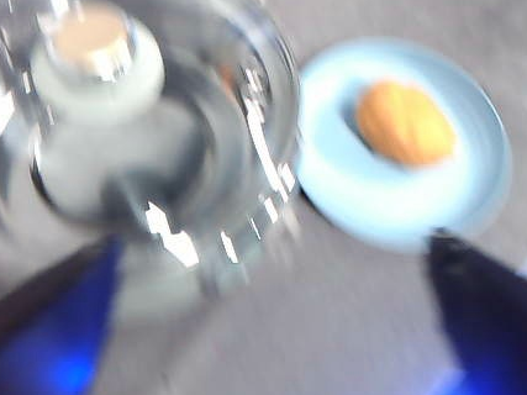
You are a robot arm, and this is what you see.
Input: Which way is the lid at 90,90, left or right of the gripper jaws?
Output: left
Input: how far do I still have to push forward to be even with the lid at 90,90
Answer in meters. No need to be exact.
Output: 0.18 meters
